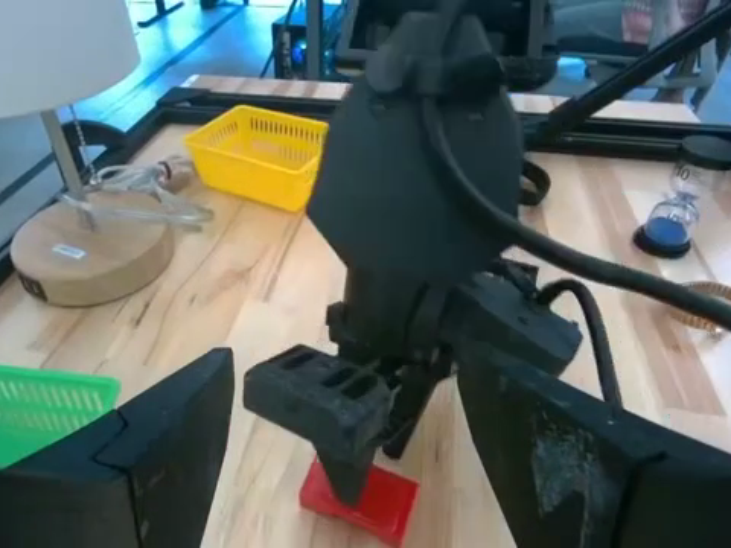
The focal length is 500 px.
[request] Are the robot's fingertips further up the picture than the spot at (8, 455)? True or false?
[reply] True
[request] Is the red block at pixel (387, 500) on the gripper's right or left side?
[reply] Right
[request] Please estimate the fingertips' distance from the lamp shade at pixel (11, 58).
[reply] About 12.1 in
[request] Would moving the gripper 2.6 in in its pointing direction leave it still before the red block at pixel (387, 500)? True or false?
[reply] True
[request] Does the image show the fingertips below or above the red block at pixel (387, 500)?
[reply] Above
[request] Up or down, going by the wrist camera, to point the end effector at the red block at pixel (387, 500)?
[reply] Down
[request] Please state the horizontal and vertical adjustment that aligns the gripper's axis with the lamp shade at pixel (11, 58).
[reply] Left 7.5 in, up 3.1 in
